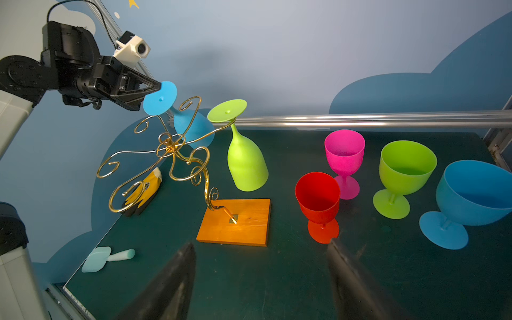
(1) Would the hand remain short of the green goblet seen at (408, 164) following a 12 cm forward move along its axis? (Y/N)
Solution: Y
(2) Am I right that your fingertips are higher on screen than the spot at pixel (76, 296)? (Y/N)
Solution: Y
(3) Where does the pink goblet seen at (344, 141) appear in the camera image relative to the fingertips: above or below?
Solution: above
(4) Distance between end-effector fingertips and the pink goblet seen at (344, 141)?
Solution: 42.0 cm
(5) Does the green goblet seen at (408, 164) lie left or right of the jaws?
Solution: right
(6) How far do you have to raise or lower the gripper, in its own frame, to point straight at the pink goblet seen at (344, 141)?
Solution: down: 10.3 cm
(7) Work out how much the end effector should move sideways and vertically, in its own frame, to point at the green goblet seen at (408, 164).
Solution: right: 31.9 cm, down: 11.4 cm
